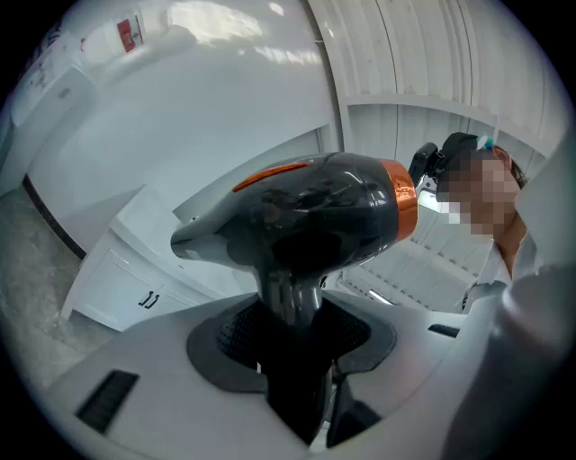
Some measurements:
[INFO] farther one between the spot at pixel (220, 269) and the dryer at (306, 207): spot at pixel (220, 269)
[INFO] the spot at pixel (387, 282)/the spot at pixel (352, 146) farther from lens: spot at pixel (387, 282)
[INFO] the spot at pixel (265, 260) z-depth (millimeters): 85
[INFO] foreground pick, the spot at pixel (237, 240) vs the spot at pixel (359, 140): spot at pixel (237, 240)
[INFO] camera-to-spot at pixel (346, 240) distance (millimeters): 80
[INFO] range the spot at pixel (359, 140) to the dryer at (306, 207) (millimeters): 1990
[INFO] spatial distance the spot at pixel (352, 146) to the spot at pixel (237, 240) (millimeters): 1920
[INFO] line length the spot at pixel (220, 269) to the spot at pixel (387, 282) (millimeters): 3844
